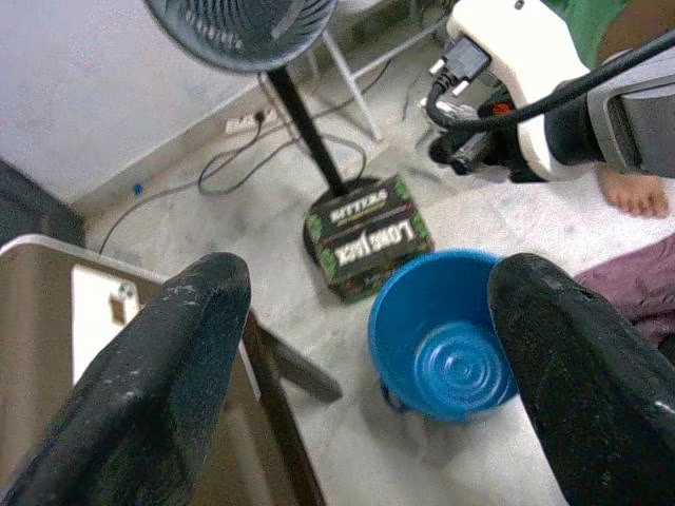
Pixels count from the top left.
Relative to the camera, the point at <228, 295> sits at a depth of 84 mm.
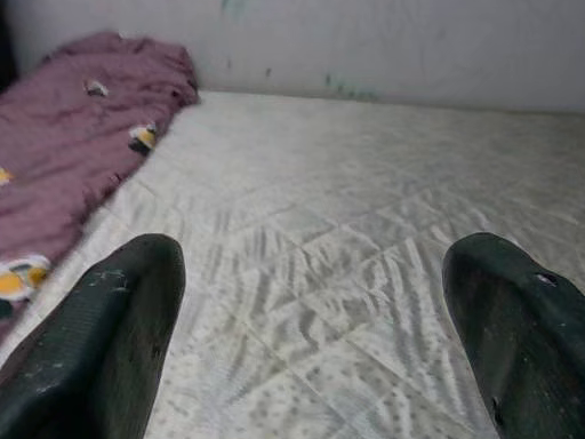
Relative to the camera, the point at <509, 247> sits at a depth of 86 mm.
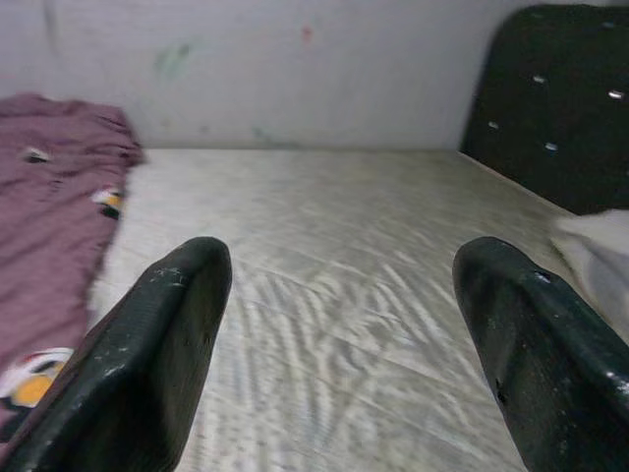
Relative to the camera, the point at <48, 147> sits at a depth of 977 mm.
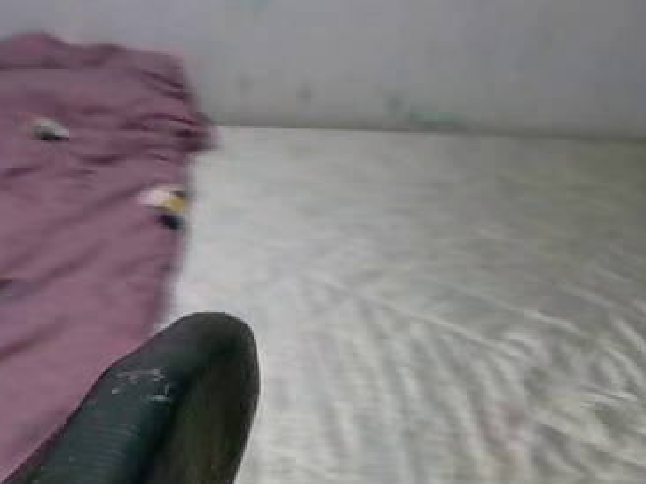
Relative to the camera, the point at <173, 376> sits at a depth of 77 mm.
